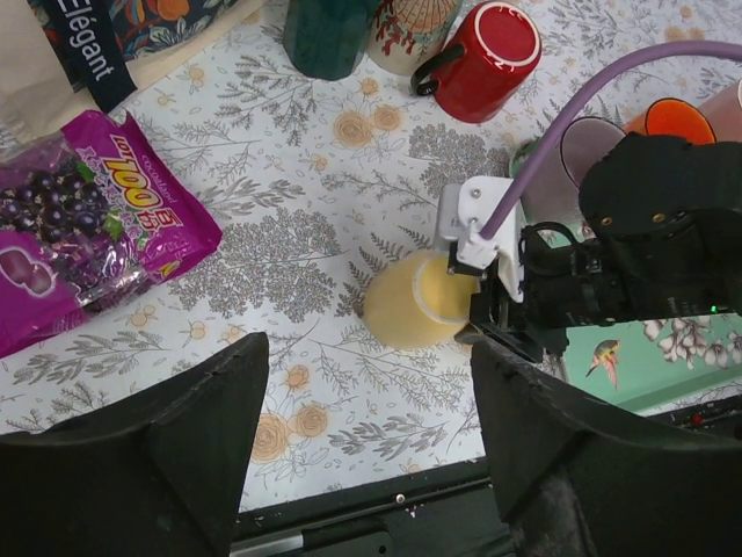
From the end effector fingertips to the black handle located at [455, 51] it is 37.0cm.
